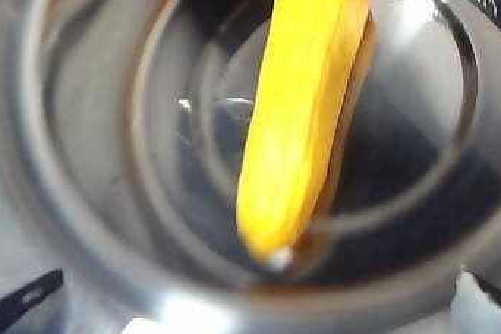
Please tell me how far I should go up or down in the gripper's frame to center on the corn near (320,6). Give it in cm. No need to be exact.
3 centimeters up
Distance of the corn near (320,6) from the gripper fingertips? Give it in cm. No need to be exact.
17 centimeters
